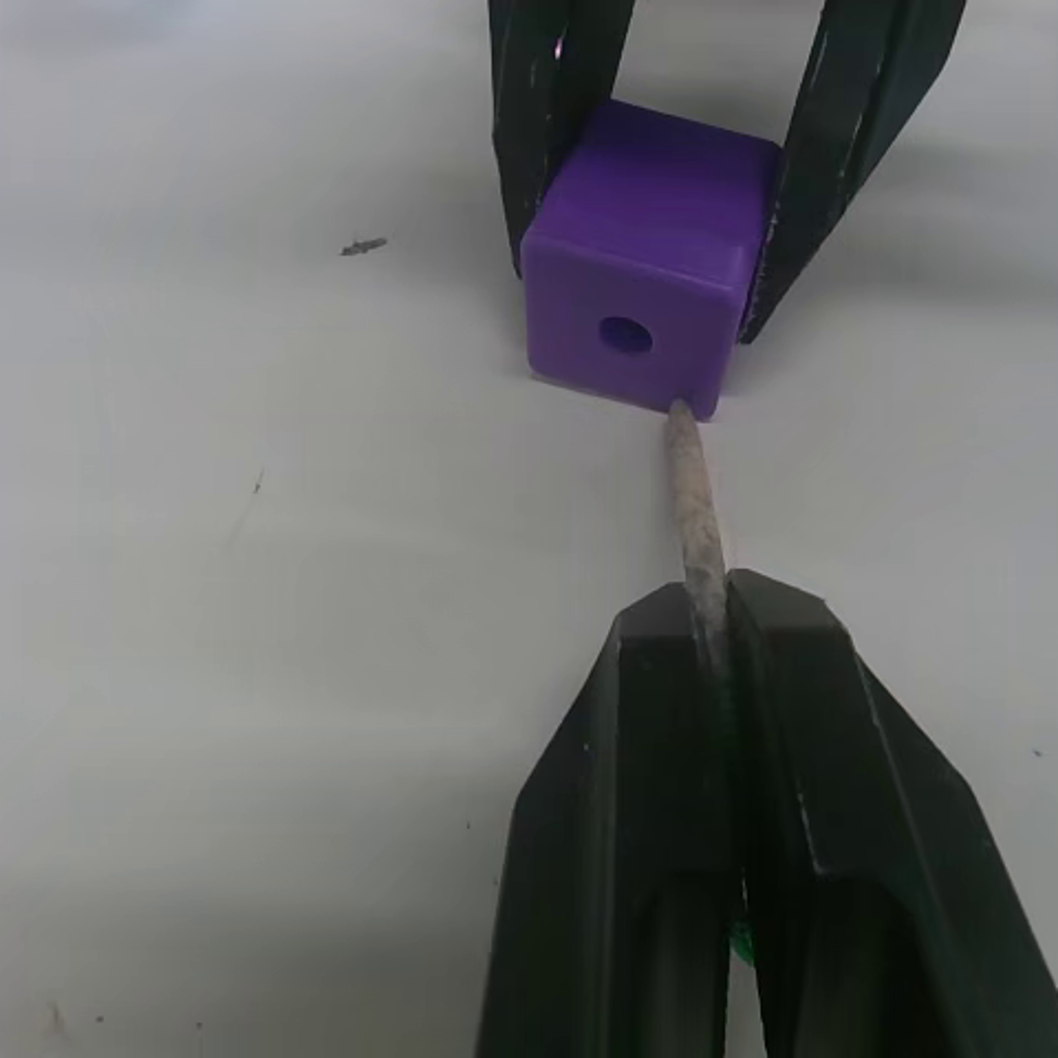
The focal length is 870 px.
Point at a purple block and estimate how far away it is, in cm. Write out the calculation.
Location: (640, 247)
Endpoints: (602, 392), (675, 117)
Span in pixels = √((675 - 602)² + (392 - 117)²) = 285 px
Real span ≈ 3.8 cm
Distance = focal length × real span / span in pixels = 870 × 3.8 / 285 = 11.6 cm
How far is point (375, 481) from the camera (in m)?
0.121
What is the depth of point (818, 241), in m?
0.108
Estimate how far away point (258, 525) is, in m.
0.118
